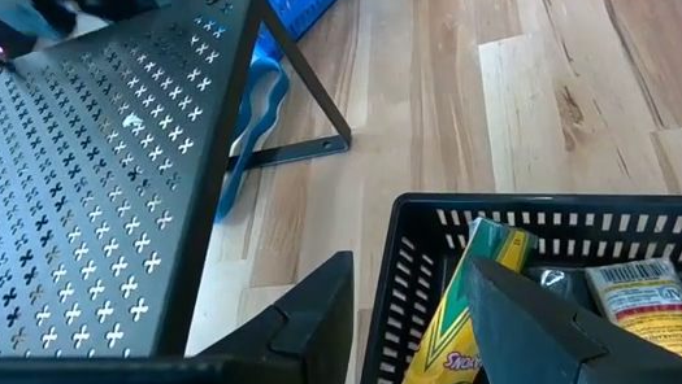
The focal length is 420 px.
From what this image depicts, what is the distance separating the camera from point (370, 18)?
0.378m

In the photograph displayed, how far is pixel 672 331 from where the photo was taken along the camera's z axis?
15.1 centimetres

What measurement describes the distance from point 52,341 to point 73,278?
0.022 m

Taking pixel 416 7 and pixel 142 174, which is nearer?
pixel 142 174

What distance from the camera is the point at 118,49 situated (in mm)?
232

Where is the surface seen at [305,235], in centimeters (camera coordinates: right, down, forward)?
(-2.4, 3.1, 29.6)

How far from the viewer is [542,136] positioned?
10.02 inches

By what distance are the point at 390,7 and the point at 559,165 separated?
21.6cm

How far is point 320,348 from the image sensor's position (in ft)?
0.221

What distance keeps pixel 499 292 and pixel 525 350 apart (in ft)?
0.042

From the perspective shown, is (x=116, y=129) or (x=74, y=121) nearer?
(x=116, y=129)

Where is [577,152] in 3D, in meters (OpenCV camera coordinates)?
(0.141, -0.024, 0.240)

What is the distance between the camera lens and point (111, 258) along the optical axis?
155 millimetres

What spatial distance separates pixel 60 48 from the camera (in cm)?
26.1

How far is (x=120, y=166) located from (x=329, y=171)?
157 millimetres

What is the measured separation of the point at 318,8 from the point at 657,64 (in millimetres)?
279

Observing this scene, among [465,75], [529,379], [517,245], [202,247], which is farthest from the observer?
[465,75]

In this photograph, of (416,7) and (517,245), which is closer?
(517,245)

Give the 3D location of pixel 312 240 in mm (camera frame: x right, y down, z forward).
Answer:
(-19, 34, 291)

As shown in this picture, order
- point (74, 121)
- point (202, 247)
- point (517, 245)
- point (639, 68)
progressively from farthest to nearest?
point (639, 68) > point (74, 121) > point (517, 245) > point (202, 247)

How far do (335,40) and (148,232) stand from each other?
281 millimetres

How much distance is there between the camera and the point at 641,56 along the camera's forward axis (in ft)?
0.825

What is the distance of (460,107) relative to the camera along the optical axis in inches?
11.49
